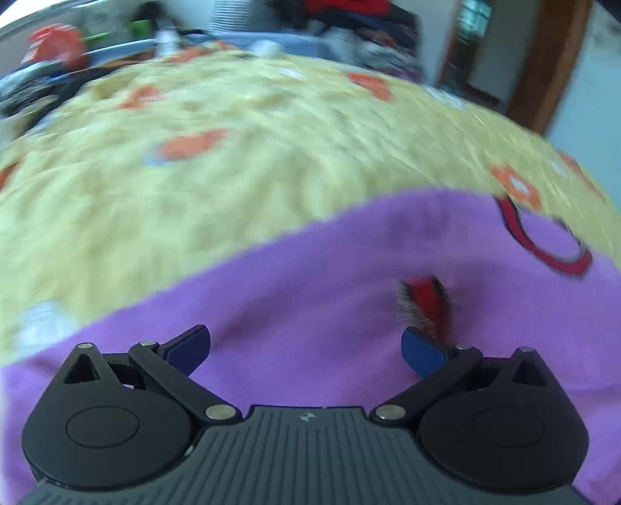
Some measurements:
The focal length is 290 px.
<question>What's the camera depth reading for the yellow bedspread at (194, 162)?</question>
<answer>approximately 25.2 cm</answer>
